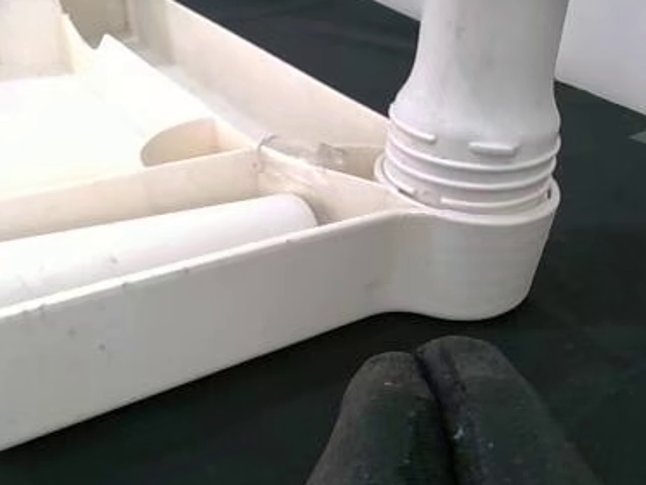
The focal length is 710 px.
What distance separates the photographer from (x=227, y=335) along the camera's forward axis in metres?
0.181

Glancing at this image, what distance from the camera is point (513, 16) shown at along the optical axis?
6.92 inches

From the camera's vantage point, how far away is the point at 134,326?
16.5cm

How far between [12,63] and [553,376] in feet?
1.001

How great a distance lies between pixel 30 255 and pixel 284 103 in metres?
0.124

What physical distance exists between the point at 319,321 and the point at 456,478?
0.441 ft

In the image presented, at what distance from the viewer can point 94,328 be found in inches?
6.28

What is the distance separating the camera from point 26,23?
36.5 cm

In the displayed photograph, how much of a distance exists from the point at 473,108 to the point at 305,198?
0.194ft

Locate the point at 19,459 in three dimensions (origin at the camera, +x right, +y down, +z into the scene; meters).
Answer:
(-0.072, 0.052, 0.171)

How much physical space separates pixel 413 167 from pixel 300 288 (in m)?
0.047

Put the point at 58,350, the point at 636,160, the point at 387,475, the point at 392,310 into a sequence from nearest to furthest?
the point at 387,475, the point at 58,350, the point at 392,310, the point at 636,160

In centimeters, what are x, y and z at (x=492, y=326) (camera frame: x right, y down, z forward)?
(5.4, 2.7, 22.0)

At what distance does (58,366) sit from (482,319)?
0.126m

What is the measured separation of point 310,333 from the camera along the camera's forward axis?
19.9 centimetres

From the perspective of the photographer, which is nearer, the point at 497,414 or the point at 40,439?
the point at 497,414

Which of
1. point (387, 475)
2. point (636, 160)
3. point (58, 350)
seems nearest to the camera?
point (387, 475)

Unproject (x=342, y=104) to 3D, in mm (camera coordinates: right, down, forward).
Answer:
(7, -48, 253)

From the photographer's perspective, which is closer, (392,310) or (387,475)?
(387,475)

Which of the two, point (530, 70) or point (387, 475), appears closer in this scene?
point (387, 475)

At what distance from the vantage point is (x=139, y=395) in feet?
0.579

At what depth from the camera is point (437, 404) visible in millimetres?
75

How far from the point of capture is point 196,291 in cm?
16.8
